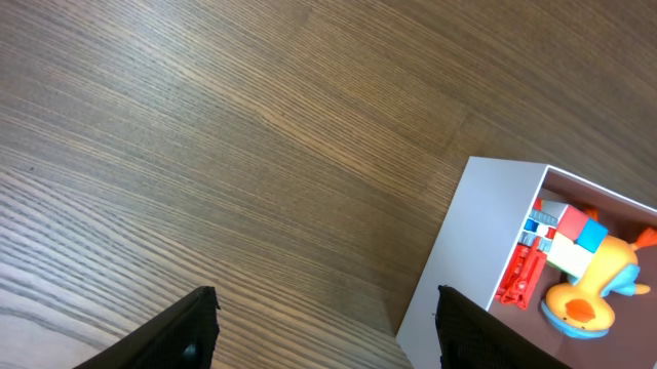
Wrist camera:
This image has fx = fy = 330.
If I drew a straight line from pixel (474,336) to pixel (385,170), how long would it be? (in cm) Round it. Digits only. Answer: 23
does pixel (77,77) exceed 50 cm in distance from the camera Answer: no
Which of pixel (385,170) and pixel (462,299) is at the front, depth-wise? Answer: pixel (462,299)
